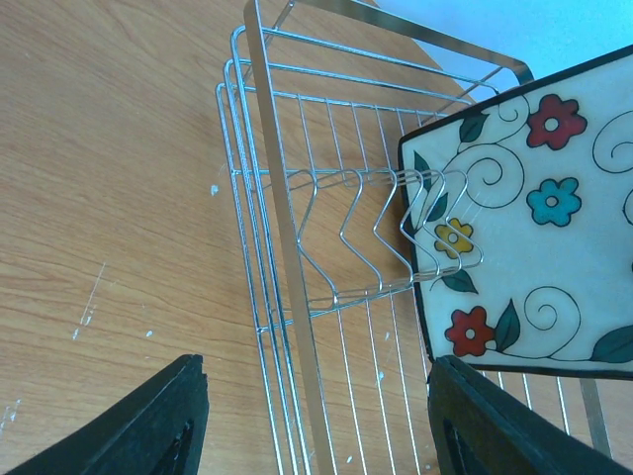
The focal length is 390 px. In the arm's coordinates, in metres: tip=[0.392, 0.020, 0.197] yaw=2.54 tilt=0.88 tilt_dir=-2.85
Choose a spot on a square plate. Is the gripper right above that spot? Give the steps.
Square plate: at (537, 301)
Where the gripper would land: (142, 345)
Offset right in the image: about 0.254 m
Offset up in the image: about 0.030 m
Image right, in the arm's axes = (cos(yaw), sin(yaw)) = (cos(2.54), sin(2.54)) = (-0.824, 0.566)
Image up, in the arm's axes = (-sin(yaw), cos(yaw)) = (-0.566, -0.824)
Move = offset right * image right + offset up * image up = 0.254 * (-0.824, 0.566) + 0.030 * (-0.566, -0.824) = (-0.226, 0.119) m
Goal = tip + move = (0.392, 0.020) + (-0.226, 0.119) = (0.166, 0.139) m
Distance to move = sqrt((-0.226)^2 + 0.119^2) = 0.255 m
Lined up (within 0.02 m)? 0.255 >= 0.02, so no
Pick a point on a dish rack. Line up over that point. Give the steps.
Dish rack: at (319, 207)
Where the gripper would land: (142, 345)
Offset right in the image: about 0.135 m
Offset up in the image: about 0.112 m
Image right, in the arm's axes = (cos(yaw), sin(yaw)) = (cos(2.54), sin(2.54)) = (-0.824, 0.566)
Image up, in the arm's axes = (-sin(yaw), cos(yaw)) = (-0.566, -0.824)
Move = offset right * image right + offset up * image up = 0.135 * (-0.824, 0.566) + 0.112 * (-0.566, -0.824) = (-0.175, -0.016) m
Goal = tip + move = (0.392, 0.020) + (-0.175, -0.016) = (0.217, 0.004) m
Distance to move = sqrt((-0.175)^2 + (-0.016)^2) = 0.176 m
Lined up before moving (within 0.02 m)? 0.176 >= 0.02, so no
